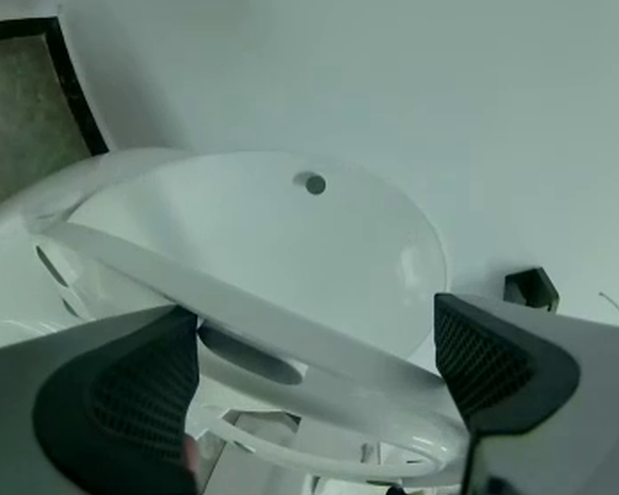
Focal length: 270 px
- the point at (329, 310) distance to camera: 11 in
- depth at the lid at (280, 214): 8 in
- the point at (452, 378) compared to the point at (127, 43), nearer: the point at (452, 378)
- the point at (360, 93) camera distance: 15 in
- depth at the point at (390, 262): 9 in
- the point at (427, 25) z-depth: 12 in
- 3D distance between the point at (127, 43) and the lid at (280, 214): 23 in
